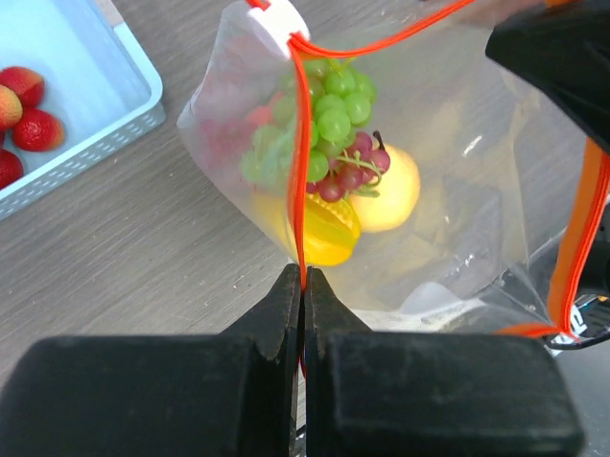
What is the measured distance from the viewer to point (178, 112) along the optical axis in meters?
0.377

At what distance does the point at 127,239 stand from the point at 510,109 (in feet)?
1.438

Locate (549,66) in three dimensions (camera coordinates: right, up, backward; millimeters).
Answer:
(86, 57, -131)

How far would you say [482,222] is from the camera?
42.9 centimetres

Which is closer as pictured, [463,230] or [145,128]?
[145,128]

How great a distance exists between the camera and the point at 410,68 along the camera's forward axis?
0.413 metres

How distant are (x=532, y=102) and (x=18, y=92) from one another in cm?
51.9

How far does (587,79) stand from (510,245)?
13.80 inches

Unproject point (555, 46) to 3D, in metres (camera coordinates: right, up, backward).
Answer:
(0.084, 0.061, -0.124)

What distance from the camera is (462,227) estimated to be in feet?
1.390

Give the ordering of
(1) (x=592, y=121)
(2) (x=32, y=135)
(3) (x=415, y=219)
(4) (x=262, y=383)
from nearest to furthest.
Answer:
(4) (x=262, y=383) < (1) (x=592, y=121) < (2) (x=32, y=135) < (3) (x=415, y=219)

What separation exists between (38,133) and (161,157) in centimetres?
10.3

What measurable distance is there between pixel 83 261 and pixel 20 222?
0.220ft

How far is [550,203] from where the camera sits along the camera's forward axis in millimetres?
456

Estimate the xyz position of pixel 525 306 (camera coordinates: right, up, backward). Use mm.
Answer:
(262, -92, -443)

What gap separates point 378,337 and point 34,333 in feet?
1.432

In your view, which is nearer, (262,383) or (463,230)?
(262,383)

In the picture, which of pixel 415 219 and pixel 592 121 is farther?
pixel 415 219

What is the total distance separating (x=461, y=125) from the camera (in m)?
0.412

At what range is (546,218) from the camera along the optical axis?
1.493ft

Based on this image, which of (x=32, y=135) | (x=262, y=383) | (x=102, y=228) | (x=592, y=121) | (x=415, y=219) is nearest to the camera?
(x=262, y=383)

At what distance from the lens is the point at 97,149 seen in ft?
1.055

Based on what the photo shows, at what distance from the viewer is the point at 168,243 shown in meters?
0.382
